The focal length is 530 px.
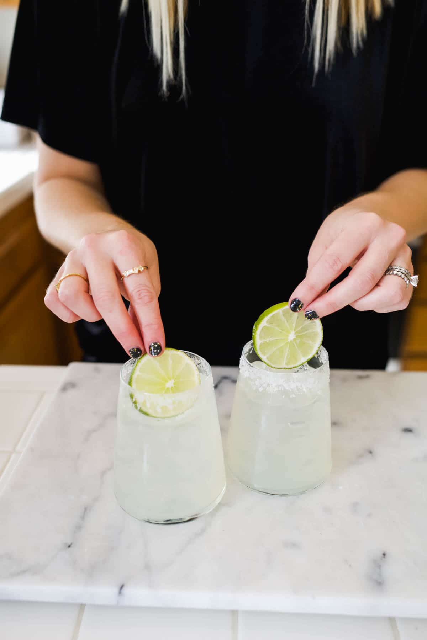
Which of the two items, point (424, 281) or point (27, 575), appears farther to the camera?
point (424, 281)

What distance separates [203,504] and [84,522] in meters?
0.13

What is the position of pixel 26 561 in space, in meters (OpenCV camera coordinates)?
(-0.18, 0.24, 0.52)

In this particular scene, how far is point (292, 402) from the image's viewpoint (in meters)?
0.55

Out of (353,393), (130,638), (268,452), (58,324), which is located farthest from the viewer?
(58,324)

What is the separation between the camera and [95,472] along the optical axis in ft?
2.07

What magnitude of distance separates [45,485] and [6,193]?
1.13m

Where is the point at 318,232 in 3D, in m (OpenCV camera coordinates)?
(0.13, -0.11, 0.67)

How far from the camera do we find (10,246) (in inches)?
57.2

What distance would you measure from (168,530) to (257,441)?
0.13 metres

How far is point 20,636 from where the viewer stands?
18.5 inches

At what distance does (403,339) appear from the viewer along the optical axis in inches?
69.2

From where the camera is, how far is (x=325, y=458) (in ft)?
1.96

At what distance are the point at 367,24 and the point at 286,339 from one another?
1.80ft

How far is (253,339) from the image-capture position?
1.86 ft

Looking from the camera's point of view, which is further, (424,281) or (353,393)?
(424,281)

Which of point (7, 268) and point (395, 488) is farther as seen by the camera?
point (7, 268)

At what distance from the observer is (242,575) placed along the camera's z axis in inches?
19.7

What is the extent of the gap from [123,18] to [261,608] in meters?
0.81

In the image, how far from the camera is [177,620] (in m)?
0.49

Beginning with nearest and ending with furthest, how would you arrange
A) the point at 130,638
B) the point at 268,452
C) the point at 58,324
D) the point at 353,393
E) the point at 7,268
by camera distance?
the point at 130,638, the point at 268,452, the point at 353,393, the point at 7,268, the point at 58,324

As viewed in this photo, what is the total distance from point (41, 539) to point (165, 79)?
67 cm

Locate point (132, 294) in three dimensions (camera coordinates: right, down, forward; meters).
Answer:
(-0.09, -0.03, 0.56)
